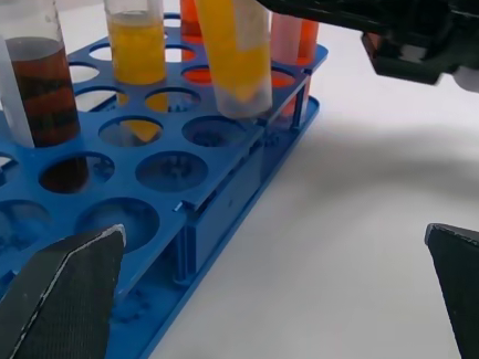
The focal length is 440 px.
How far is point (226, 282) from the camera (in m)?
0.186
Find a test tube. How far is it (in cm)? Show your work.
Position in the image: (233, 20)
Edge pixels: (201, 29), (267, 16)
Size in the image = √((267 - 201)² + (29 - 16)²) = 67 px
Physical size ≈ 3.0 cm
Distance = focal length × physical size / size in the image = 440 × 3.0 / 67 = 19.7 cm
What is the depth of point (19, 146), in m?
0.184
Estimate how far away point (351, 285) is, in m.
0.186
